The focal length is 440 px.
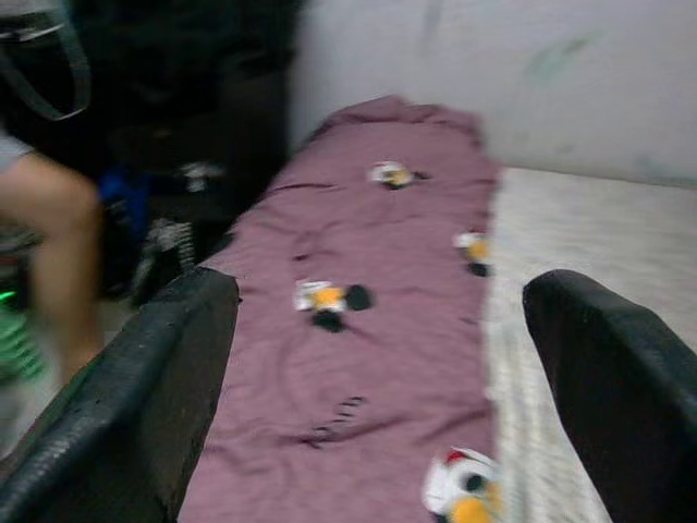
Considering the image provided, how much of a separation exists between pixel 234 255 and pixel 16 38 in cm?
80.2

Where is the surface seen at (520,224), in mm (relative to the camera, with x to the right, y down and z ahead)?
(365, -69, 930)

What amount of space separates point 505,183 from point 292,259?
2.087 ft

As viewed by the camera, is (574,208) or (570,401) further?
(574,208)

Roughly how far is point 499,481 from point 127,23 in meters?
1.051

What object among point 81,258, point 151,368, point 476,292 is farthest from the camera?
point 81,258

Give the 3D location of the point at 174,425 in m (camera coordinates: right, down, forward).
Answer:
(-0.026, 0.025, 0.067)

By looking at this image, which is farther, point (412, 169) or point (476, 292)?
point (412, 169)

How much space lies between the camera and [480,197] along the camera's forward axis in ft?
3.151

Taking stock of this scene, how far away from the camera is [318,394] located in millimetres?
521

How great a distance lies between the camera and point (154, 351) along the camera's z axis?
63mm

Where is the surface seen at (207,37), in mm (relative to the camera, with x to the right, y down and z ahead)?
(-281, -446, 897)

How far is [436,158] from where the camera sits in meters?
1.064

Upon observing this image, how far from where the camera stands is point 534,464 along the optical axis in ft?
1.574

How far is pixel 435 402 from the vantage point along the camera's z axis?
0.509 metres

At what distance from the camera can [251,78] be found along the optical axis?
0.998 metres

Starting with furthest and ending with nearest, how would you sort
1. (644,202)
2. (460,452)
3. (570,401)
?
(644,202) → (460,452) → (570,401)

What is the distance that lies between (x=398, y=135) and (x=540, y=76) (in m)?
0.385

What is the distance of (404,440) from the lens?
0.471 meters

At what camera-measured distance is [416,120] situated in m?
1.166

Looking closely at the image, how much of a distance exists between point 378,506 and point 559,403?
0.386 meters

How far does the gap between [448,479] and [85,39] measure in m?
1.107

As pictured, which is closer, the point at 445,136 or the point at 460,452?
the point at 460,452
